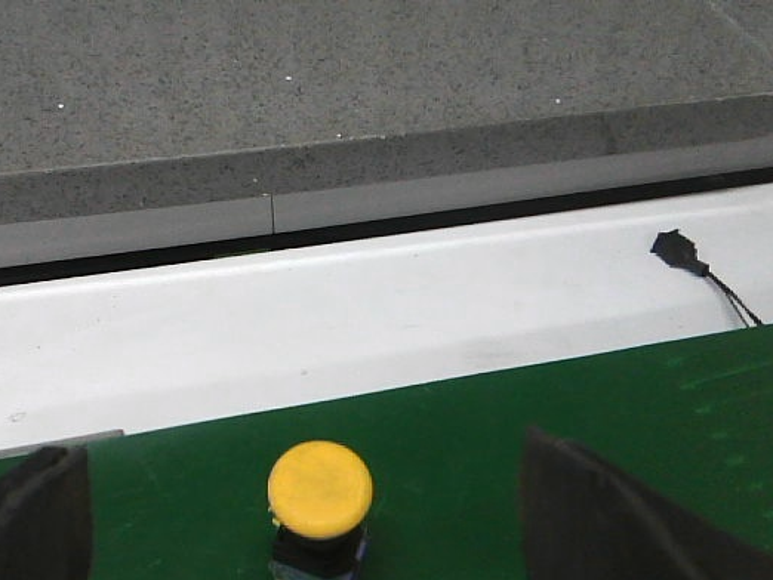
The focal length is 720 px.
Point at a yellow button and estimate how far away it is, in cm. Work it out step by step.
Location: (319, 481)
Opposite edges: (268, 489), (372, 489)
Span in the image = 372 - 268 = 104 px
Physical span ≈ 3.8 cm
Depth = focal length × physical span / span in the image = 720 × 3.8 / 104 = 26.3 cm
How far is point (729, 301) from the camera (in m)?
0.503
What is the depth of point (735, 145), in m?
0.563
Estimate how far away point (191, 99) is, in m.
0.505
